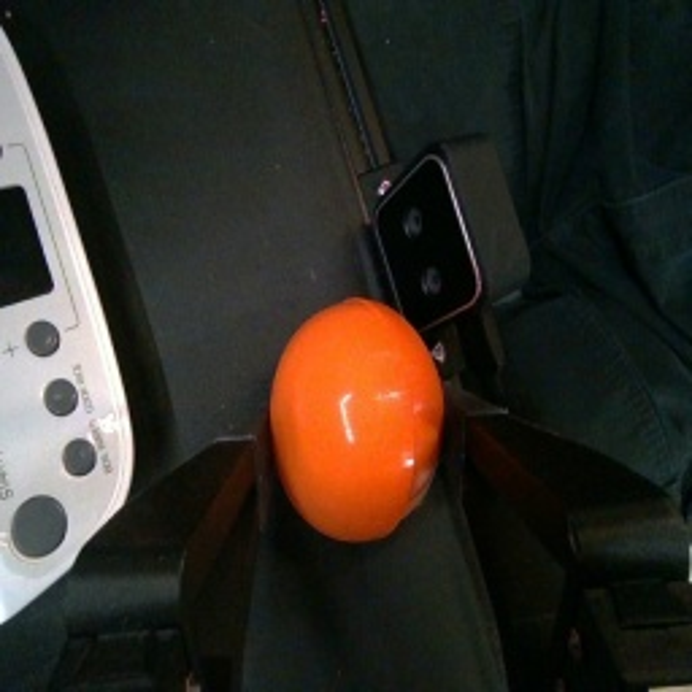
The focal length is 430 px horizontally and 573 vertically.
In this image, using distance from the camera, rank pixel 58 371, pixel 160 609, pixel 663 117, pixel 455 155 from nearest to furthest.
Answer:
pixel 160 609, pixel 58 371, pixel 455 155, pixel 663 117

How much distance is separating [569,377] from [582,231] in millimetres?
121

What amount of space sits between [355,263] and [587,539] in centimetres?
13.8

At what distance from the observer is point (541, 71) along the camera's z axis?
424 mm

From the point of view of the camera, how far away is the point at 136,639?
0.226 feet

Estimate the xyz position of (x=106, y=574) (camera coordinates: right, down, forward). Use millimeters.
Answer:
(-40, 28, 70)

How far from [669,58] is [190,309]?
0.46 metres

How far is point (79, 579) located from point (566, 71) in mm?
500

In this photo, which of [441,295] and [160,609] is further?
[441,295]

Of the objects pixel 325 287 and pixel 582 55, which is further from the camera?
pixel 582 55

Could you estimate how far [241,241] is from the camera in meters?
0.18

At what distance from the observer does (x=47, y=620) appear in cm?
13.2

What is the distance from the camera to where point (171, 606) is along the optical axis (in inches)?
2.71

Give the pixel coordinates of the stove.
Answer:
[39,298]

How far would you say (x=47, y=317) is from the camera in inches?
4.97

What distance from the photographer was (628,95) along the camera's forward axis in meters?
0.40

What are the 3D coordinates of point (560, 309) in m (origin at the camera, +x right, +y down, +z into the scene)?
(0.212, -0.029, 0.417)

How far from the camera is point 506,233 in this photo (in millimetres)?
162
